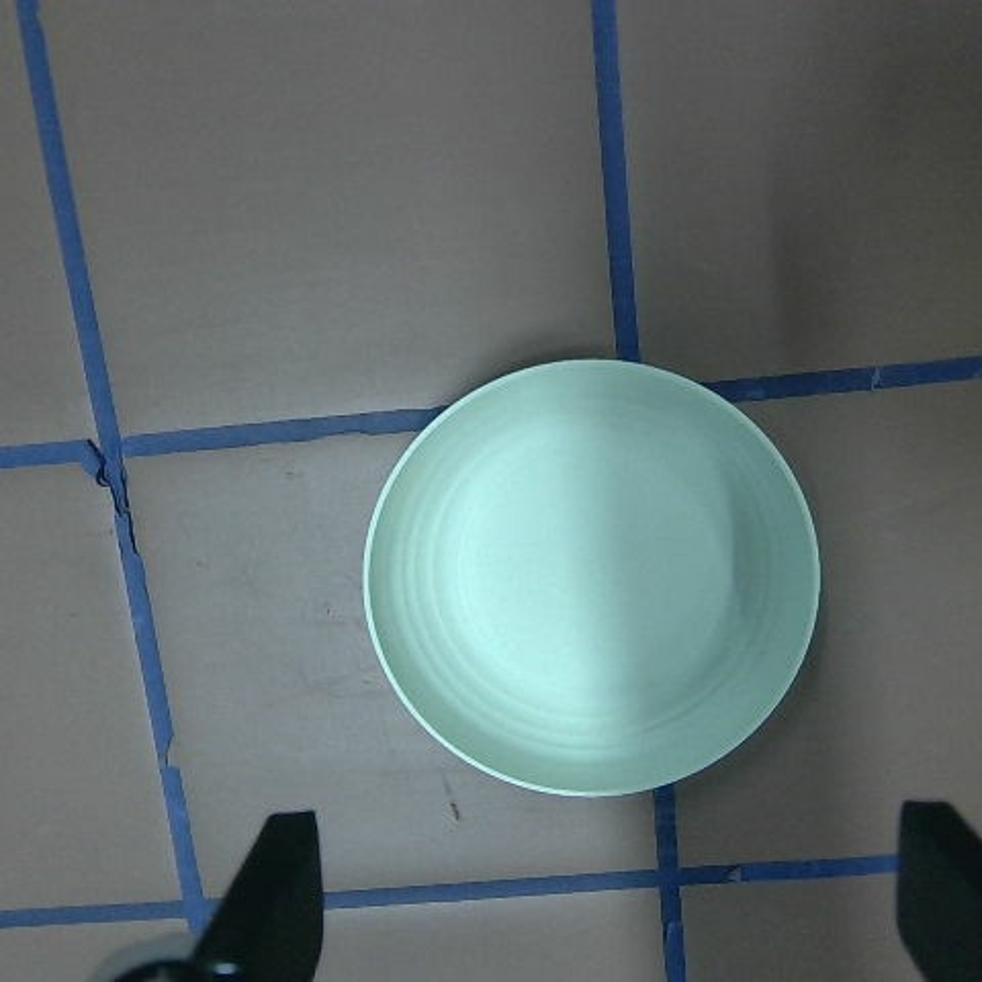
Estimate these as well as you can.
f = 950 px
How wide is the pale green plate, so I know how far to open the claw? Tell me briefly. roughly 19.9 cm
the depth at the pale green plate? Tell me briefly. Around 43.8 cm.
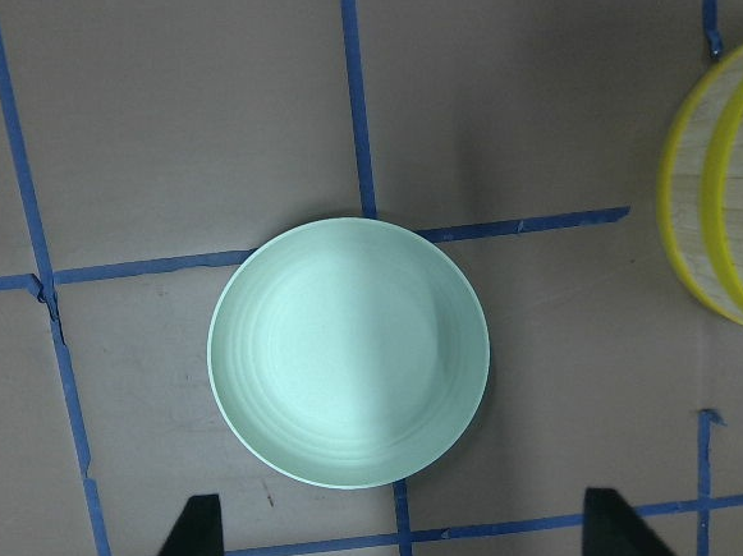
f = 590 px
the depth at the pale green plate? Tell me briefly. Around 44.3 cm.
